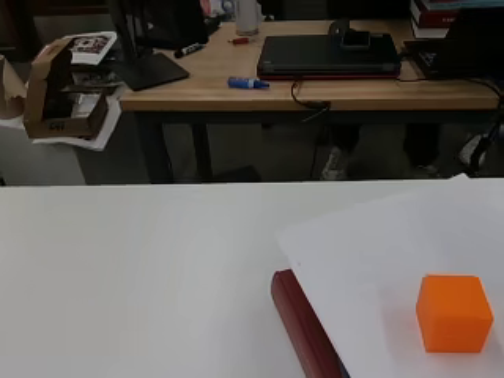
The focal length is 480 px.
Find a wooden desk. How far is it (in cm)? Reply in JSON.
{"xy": [315, 84], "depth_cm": 124.3}
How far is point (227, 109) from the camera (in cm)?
121.3
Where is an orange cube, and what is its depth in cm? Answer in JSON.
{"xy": [454, 312], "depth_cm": 33.8}
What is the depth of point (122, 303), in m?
0.543
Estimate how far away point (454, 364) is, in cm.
34.9
